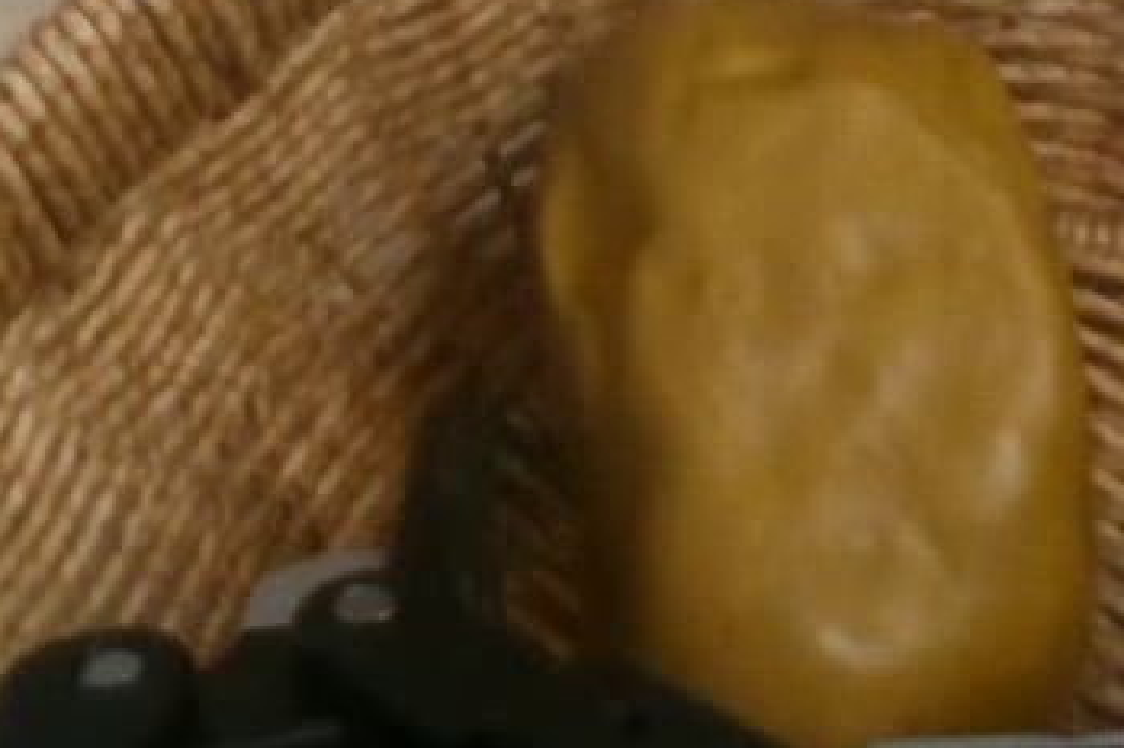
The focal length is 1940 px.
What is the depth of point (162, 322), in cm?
21.4
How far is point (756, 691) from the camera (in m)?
0.180
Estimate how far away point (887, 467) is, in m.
0.185
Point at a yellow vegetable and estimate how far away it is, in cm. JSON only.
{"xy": [810, 303], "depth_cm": 19.1}
